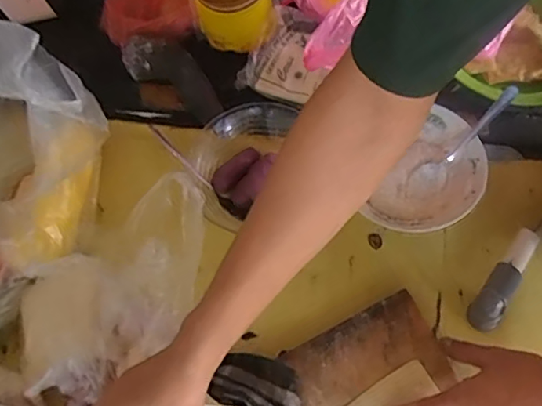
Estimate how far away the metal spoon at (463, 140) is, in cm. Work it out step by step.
Edge pixels: (414, 174), (517, 86)
True size across the line of sight ≈ 15.1 cm
Apparent size = √((517 - 414)² + (174 - 86)²) = 135 px
Focal length ≈ 530 px
Distance = focal length × true size / apparent size = 530 × 15.1 / 135 = 59.3 cm
